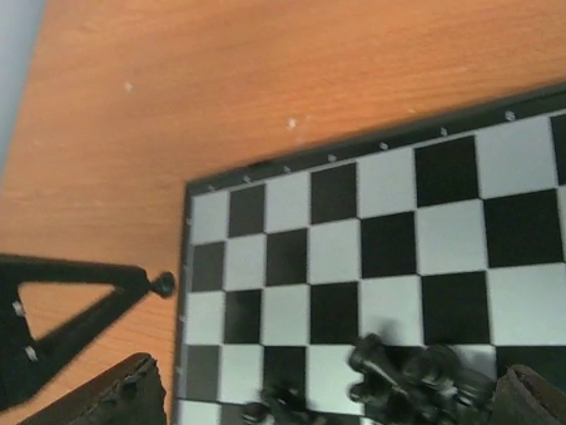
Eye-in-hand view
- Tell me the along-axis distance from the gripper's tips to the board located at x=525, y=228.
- Looks like 11.0 centimetres.
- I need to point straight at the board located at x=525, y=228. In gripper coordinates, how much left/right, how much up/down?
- The gripper should go 8.0 centimetres right and 2.7 centimetres down.
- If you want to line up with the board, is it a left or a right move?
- Confirmed: right.
